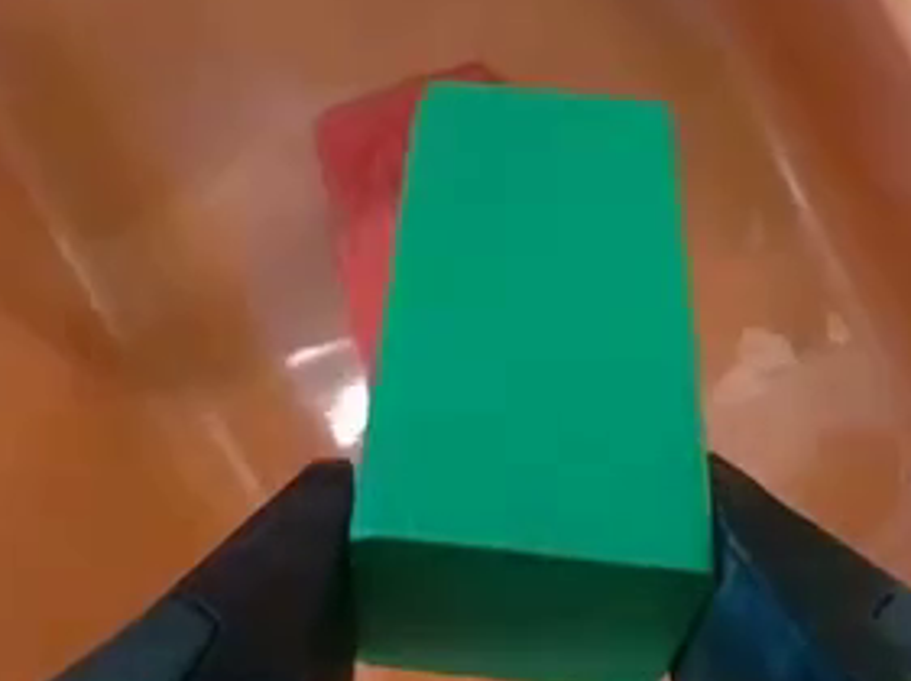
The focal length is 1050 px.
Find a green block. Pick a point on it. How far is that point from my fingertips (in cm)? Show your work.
Where the fingertips would meet: at (506, 514), depth: about 11.0 cm
Green block: at (536, 504), depth: about 8.9 cm
Ahead = object depth - fingertip depth = 8.9 - 11.0 = -2.1 cm
Right of the fingertips: about 0.1 cm
Down from the fingertips: about -0.4 cm
Straight-line distance = sqrt(ahead^2 + right^2 + down^2) = sqrt((-2.1)^2 + 0.1^2 + (-0.4)^2) = 2.1 cm
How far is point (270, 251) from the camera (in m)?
0.18
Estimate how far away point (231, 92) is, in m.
0.18
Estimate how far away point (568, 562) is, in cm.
8.6
